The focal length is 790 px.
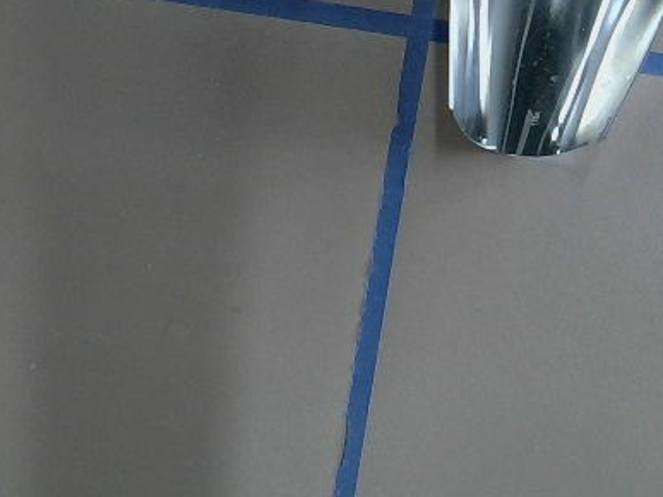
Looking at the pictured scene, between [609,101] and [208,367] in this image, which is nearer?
[609,101]

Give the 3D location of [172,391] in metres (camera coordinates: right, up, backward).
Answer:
(-0.074, -0.066, -0.366)

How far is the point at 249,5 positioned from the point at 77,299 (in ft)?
0.506

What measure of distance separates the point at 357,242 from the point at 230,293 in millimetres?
63

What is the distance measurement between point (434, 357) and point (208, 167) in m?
0.135

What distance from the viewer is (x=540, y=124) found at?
0.337 metres

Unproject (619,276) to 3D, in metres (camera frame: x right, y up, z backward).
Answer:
(0.131, -0.013, -0.361)

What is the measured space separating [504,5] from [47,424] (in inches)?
10.83

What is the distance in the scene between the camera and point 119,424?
1.203 feet

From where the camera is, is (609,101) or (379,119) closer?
(609,101)

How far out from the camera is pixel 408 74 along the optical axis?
35.6 centimetres

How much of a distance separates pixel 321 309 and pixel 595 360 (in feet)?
0.419

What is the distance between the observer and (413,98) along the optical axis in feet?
1.169

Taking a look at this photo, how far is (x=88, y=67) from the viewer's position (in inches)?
14.00

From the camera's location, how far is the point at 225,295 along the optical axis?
1.189ft

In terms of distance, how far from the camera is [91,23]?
35.4 centimetres

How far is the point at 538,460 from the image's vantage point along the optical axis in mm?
367

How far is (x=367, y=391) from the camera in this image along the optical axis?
0.365 m

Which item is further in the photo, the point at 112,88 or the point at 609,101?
the point at 112,88

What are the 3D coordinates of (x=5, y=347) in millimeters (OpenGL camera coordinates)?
(-150, -46, -364)

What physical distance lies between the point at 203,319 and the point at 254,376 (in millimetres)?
35
